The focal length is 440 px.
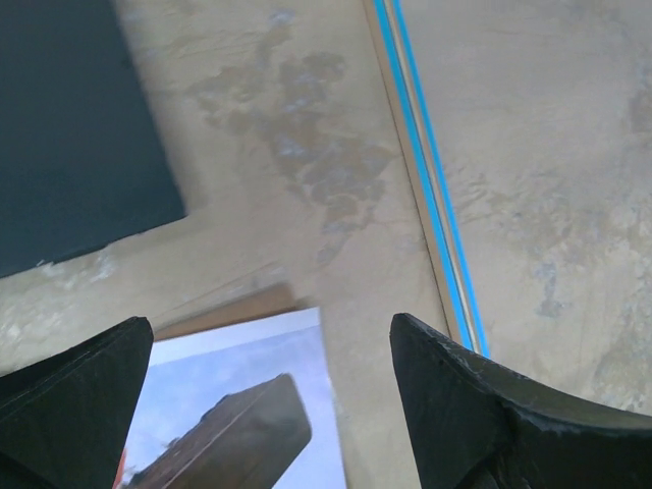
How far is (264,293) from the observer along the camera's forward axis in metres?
0.334

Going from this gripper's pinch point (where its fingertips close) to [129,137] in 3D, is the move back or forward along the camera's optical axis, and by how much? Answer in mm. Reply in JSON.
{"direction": "forward", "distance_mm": 108}

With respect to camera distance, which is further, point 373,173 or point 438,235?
point 438,235

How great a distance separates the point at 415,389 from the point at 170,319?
0.229 m

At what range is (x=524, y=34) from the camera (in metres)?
0.433

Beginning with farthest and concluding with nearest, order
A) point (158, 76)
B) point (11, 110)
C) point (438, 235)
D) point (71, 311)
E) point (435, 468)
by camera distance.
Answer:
point (438, 235), point (158, 76), point (71, 311), point (11, 110), point (435, 468)

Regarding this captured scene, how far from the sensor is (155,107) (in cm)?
30.1

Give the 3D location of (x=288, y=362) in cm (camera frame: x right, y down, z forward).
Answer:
(-2.9, 9.1, 33.6)

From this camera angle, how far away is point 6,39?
230mm

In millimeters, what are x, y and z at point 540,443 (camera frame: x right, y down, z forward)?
(31, 29, 65)

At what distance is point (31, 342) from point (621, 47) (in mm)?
614

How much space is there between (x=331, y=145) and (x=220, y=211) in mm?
105

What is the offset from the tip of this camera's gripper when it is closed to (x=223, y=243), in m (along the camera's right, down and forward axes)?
(-0.058, -0.027, 0.174)

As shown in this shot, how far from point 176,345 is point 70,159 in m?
0.142

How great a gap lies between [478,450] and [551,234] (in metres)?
0.416

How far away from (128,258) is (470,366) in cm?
25.9

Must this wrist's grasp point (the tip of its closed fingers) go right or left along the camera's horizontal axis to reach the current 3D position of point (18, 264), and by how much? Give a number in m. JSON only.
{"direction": "left", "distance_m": 0.154}

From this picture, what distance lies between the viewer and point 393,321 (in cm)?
16.1

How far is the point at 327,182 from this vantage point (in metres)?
0.354

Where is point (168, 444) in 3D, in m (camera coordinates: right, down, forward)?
(-0.112, 0.143, 0.302)

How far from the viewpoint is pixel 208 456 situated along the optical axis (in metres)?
0.313

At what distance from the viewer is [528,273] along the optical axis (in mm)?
438

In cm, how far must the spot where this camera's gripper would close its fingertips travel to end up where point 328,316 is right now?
21.2

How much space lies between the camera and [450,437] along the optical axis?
3.83 inches

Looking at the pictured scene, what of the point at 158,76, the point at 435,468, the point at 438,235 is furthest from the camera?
the point at 438,235

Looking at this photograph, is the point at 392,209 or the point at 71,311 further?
the point at 392,209
